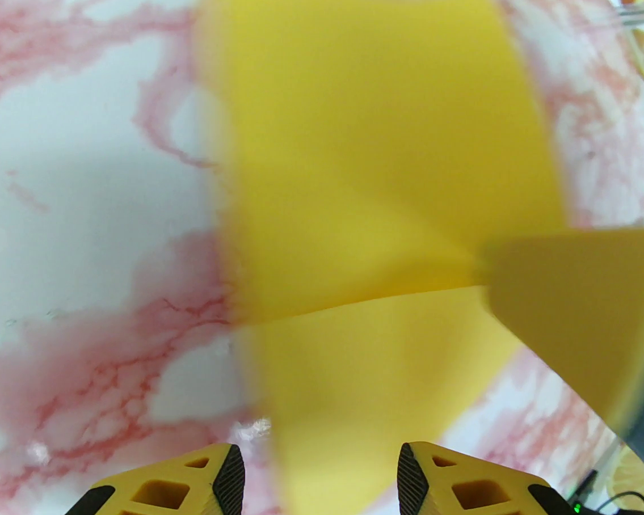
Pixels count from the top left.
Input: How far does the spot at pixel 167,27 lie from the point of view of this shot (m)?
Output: 0.081 m
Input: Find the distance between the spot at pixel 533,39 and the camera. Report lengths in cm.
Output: 17.2 cm
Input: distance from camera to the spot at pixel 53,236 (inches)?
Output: 2.8 in
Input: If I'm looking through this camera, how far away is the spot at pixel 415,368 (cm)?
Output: 13.2 cm
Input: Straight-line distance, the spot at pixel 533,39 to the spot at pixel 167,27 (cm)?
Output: 20.2 cm
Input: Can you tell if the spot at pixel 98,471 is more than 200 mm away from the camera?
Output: no
